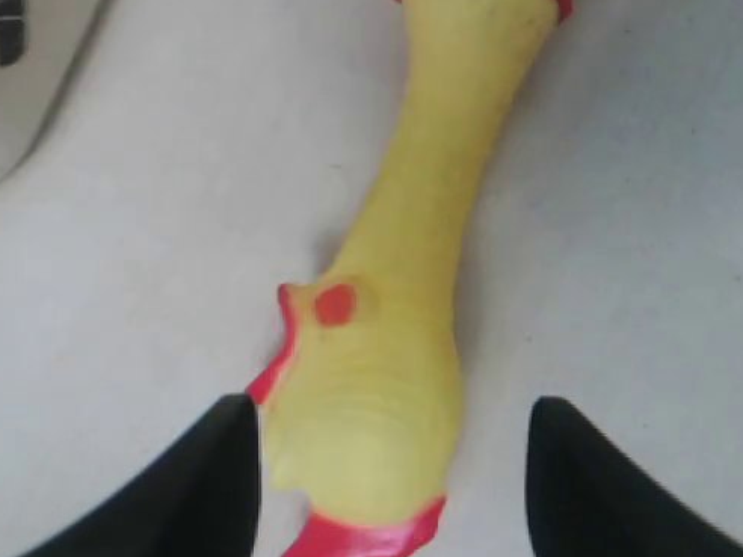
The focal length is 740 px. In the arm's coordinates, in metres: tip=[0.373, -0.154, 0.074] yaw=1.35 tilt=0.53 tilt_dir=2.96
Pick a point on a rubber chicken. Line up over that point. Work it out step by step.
Rubber chicken: at (361, 393)
Spot straight below the gripper: (400, 428)
Error right in the image ≈ -0.009 m
Error up in the image ≈ 0.007 m
Image right, in the arm's axes = (cos(yaw), sin(yaw)) = (cos(1.35), sin(1.35)) = (0.219, 0.976)
Image up, in the arm's axes = (-sin(yaw), cos(yaw)) = (-0.976, 0.219)
Move = error right · image right + error up · image up = -0.009 · (0.219, 0.976) + 0.007 · (-0.976, 0.219) = (-0.009, -0.007) m
Target = tip + move = (0.373, -0.154) + (-0.009, -0.007) = (0.364, -0.161) m
Distance to move = √((-0.009)² + (-0.007)²) = 0.011 m
Lined up before moving (within 0.02 m)? 0.011 < 0.02, so yes
